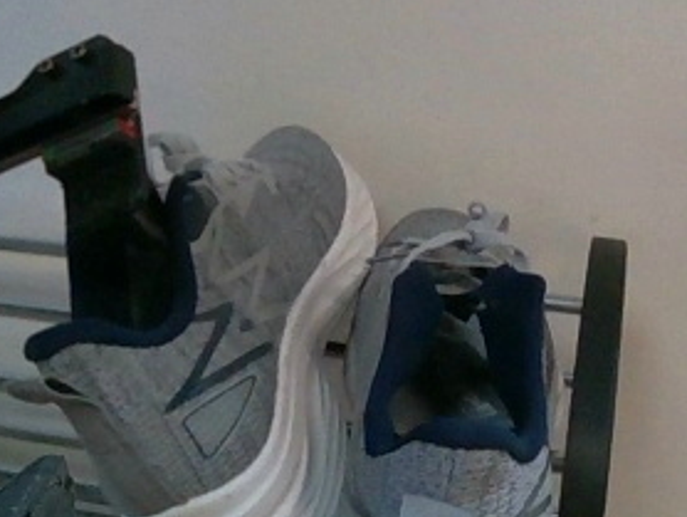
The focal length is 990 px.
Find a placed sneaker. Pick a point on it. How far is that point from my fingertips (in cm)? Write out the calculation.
Where the fingertips would meet: pixel (478, 490), depth: about 10.0 cm
Placed sneaker: pixel (206, 416), depth: about 32.3 cm
Forward = object depth - fingertip depth = 32.3 - 10.0 = 22.3 cm
Right of the fingertips: about -7.2 cm
Down from the fingertips: about 2.6 cm
Distance = sqrt(forward^2 + right^2 + down^2) = sqrt(22.3^2 + (-7.2)^2 + 2.6^2) = 23.6 cm
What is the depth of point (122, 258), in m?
0.314
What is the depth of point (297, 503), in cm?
34.4
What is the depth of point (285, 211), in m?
0.357
